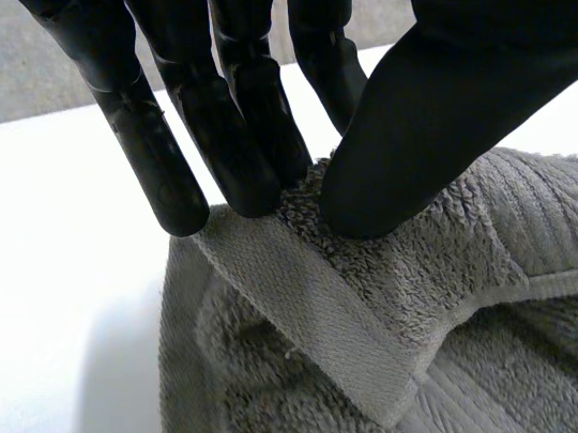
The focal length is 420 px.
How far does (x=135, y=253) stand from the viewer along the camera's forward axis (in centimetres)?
30.9

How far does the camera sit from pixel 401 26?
70.8cm

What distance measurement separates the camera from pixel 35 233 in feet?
1.098

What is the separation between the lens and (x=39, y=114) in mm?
588

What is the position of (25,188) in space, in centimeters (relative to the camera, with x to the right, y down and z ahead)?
(-24.5, -2.6, 39.6)

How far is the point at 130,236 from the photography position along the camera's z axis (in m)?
0.324

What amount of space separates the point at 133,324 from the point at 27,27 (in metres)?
0.479

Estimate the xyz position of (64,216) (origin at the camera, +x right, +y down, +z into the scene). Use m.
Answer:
(-0.185, 0.000, 0.351)

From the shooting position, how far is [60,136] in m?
0.502

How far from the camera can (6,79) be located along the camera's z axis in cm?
56.1

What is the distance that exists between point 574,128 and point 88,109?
0.592m

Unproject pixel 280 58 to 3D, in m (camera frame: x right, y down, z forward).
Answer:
(-0.012, -0.249, 0.664)

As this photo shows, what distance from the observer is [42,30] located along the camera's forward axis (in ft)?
1.803

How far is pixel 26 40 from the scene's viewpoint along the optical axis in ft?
1.802
